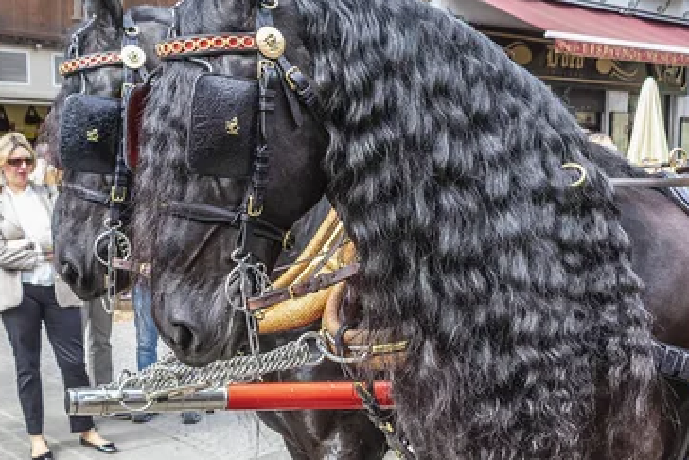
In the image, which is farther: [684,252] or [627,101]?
[627,101]

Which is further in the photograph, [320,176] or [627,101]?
[627,101]

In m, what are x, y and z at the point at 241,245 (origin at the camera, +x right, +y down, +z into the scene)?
(-0.20, 0.03, 1.71)

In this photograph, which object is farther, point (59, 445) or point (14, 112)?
point (14, 112)

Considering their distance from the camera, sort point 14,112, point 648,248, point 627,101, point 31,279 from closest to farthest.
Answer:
point 648,248 → point 31,279 → point 14,112 → point 627,101

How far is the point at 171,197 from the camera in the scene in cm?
172

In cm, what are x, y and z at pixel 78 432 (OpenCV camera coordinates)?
(-185, 141, 603)

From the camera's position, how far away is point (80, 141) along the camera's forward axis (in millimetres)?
3028

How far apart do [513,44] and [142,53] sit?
15.4 metres

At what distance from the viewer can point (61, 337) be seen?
5881 mm

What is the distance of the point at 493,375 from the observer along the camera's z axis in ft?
5.91

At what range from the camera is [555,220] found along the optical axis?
185 centimetres

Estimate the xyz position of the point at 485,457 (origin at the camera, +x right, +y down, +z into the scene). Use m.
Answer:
(0.31, 0.49, 1.86)

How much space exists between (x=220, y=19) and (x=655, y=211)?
1.24 metres

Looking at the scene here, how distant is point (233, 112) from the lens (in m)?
1.63

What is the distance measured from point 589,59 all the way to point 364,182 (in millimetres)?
18747

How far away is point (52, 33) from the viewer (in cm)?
1249

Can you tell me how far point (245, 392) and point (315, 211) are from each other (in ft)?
1.88

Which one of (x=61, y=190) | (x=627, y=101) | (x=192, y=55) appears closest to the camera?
(x=192, y=55)

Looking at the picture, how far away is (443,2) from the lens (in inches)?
665

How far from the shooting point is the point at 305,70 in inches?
67.5

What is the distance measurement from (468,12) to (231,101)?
637 inches

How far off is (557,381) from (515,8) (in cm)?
1546
